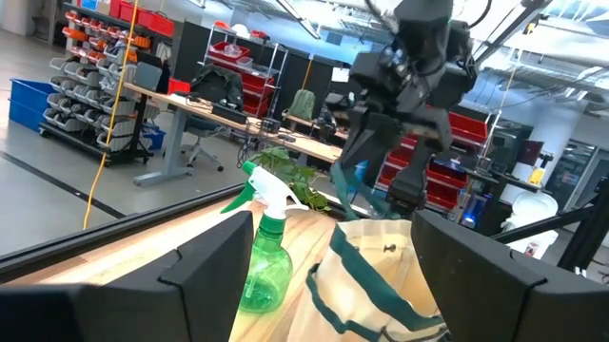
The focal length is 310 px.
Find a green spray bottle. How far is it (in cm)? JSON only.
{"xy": [269, 275], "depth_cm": 36.8}
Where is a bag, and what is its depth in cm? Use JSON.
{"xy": [303, 104], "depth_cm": 393.9}
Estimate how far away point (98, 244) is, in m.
0.394
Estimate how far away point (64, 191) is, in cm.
216.7
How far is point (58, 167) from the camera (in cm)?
247.3
